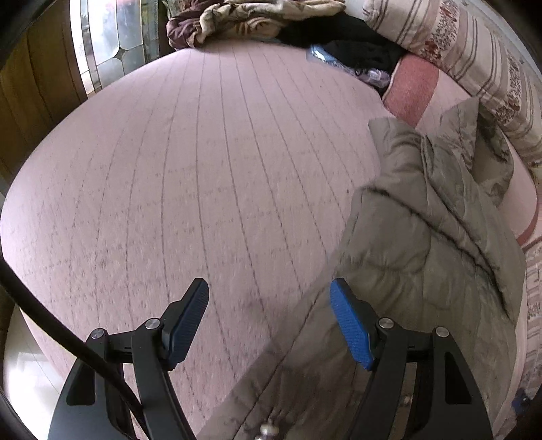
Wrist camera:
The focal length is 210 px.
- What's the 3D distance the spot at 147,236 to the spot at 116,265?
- That's roughly 4.0 cm.
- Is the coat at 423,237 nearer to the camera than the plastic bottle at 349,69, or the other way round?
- The coat is nearer.
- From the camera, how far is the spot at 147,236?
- I'd estimate 15.9 cm.
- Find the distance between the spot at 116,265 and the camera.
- I'd say 14.1 cm.
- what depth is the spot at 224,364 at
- About 12.8 cm from the camera.
